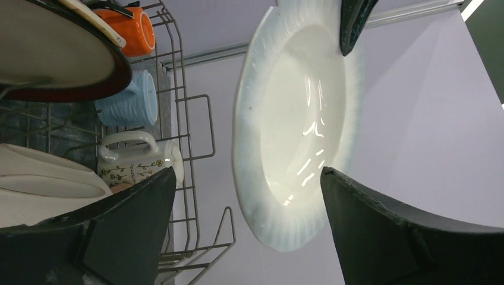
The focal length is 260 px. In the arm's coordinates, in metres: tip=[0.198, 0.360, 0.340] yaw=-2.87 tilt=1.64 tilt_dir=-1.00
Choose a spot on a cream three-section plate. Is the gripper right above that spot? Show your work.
Cream three-section plate: at (299, 93)
Spot straight below the gripper: (248, 172)
Offset right in the image ~ -0.004 m
Offset up in the image ~ 0.086 m
Image right, in the arm's axes = (cos(yaw), sin(yaw)) = (cos(-2.87), sin(-2.87)) = (-0.963, -0.268)
Image up, in the arm's axes = (-sin(yaw), cos(yaw)) = (0.268, -0.963)
Move = offset right * image right + offset up * image up = -0.004 * (-0.963, -0.268) + 0.086 * (0.268, -0.963) = (0.027, -0.082) m
Goal = tip + move = (0.198, 0.360) + (0.027, -0.082) = (0.225, 0.278) m
Length of the move = sqrt(0.027**2 + (-0.082)**2) = 0.086 m
Lined up (within 0.02 m)? 0.086 >= 0.02, so no
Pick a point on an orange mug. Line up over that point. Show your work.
Orange mug: at (135, 29)
Spot straight below the gripper: (248, 172)
Offset right in the image ~ -0.063 m
Offset up in the image ~ 0.367 m
Image right, in the arm's axes = (cos(yaw), sin(yaw)) = (cos(-2.87), sin(-2.87)) = (-0.963, -0.268)
Image up, in the arm's axes = (-sin(yaw), cos(yaw)) = (0.268, -0.963)
Move = offset right * image right + offset up * image up = -0.063 * (-0.963, -0.268) + 0.367 * (0.268, -0.963) = (0.159, -0.337) m
Goal = tip + move = (0.198, 0.360) + (0.159, -0.337) = (0.357, 0.023) m
Length of the move = sqrt(0.159**2 + (-0.337)**2) = 0.373 m
Lined up before the move (within 0.02 m)? 0.373 >= 0.02, so no
